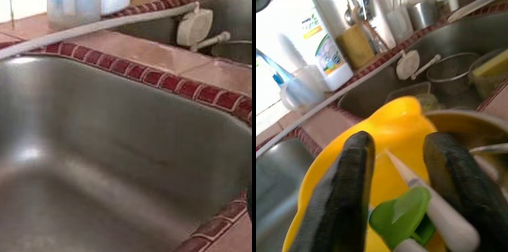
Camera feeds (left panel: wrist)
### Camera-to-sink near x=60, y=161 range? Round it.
53 cm

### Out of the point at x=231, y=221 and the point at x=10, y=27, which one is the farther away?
the point at x=10, y=27

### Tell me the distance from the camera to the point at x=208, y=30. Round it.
78 cm

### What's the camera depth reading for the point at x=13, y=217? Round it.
48 cm

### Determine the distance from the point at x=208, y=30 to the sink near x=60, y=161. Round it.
39 cm

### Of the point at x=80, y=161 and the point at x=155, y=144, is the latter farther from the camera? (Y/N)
N

